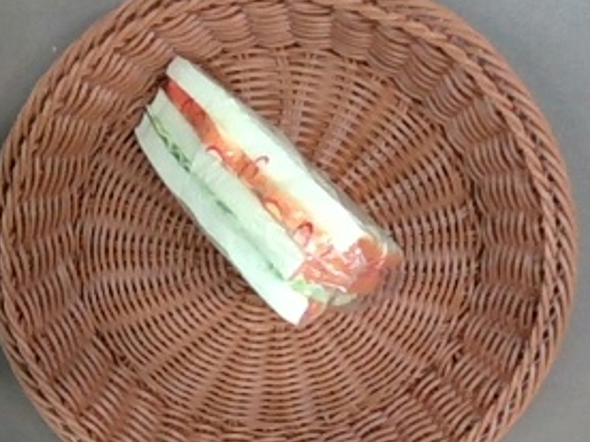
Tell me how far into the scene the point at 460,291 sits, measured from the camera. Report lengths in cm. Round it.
46 cm
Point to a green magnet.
No green magnet in view
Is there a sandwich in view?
Yes
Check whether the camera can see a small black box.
No
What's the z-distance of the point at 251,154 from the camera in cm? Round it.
37 cm
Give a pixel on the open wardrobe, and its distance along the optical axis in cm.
No open wardrobe in view
